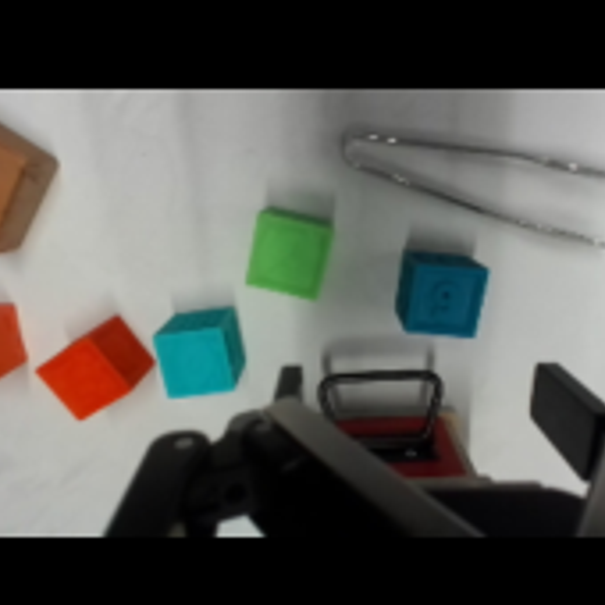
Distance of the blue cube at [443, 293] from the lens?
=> Around 32.0 centimeters.
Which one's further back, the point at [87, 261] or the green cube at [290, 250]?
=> The point at [87, 261].
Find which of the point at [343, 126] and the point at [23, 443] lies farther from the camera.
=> The point at [23, 443].
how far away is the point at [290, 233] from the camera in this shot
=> Around 31.7 centimeters.
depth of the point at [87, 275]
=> Around 38.5 centimeters.
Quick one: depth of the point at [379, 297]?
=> Around 37.4 centimeters.
